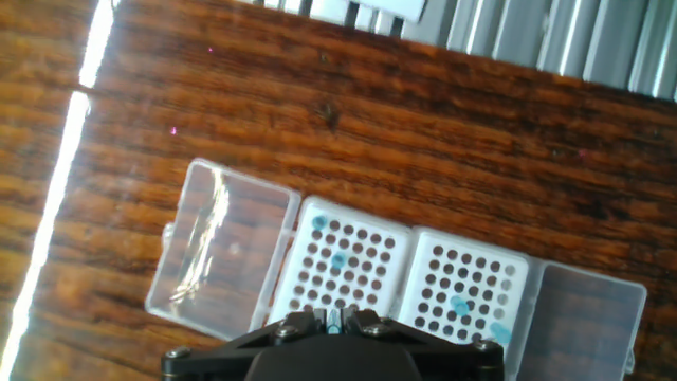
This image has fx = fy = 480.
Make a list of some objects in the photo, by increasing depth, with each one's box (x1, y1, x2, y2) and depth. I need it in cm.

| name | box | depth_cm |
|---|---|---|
| grey corrugated metal panel | [583, 0, 647, 88] | 40.4 |
| grey corrugated metal panel | [536, 0, 600, 77] | 40.4 |
| grey corrugated metal panel | [492, 0, 551, 67] | 40.5 |
| grey corrugated metal panel | [447, 0, 506, 57] | 40.6 |
| grey corrugated metal panel | [401, 0, 456, 47] | 40.6 |
| grey corrugated metal panel | [374, 12, 395, 36] | 40.7 |

